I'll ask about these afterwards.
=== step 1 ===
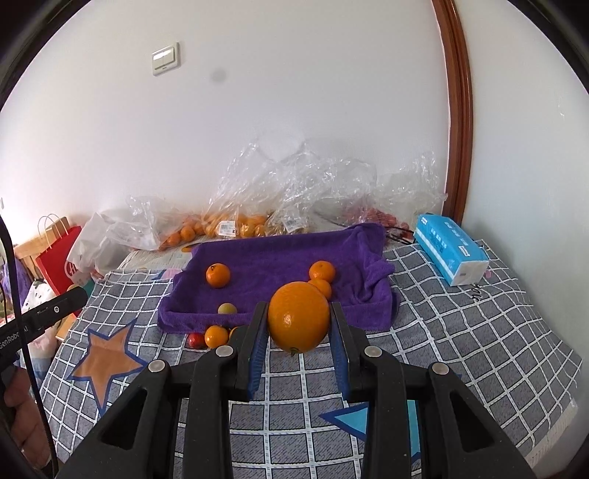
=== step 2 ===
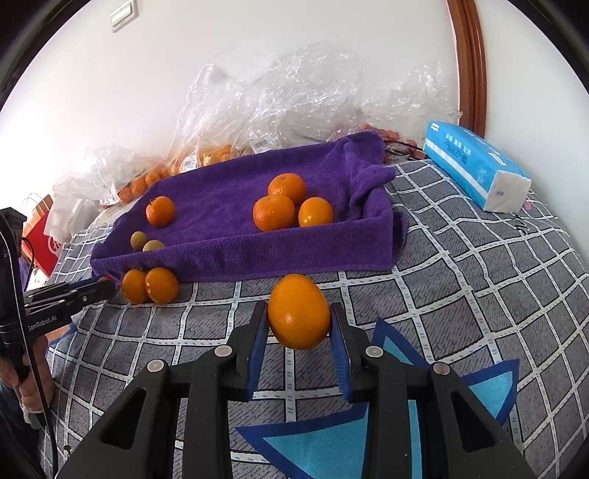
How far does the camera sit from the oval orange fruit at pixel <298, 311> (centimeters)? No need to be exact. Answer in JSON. {"result_cm": 10}
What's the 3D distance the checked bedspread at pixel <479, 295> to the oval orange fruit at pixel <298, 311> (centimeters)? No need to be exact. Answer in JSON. {"result_cm": 13}
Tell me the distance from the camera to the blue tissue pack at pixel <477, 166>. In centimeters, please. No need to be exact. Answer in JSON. {"result_cm": 18}
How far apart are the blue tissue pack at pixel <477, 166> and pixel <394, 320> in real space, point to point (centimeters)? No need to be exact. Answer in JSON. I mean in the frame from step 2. {"result_cm": 20}
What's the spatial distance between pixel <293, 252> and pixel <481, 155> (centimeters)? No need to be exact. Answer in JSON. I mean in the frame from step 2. {"result_cm": 23}
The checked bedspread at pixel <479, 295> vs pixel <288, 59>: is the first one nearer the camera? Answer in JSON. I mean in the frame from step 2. {"result": true}
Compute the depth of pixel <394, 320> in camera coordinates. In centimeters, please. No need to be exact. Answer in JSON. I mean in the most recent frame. {"result_cm": 13}
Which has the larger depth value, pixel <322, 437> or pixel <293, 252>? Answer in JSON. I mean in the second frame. {"result": "pixel <293, 252>"}
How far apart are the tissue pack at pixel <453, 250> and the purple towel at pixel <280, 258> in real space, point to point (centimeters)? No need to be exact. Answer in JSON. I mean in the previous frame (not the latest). {"result_cm": 32}
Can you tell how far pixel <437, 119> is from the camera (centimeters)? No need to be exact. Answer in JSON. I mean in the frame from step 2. {"result_cm": 33}
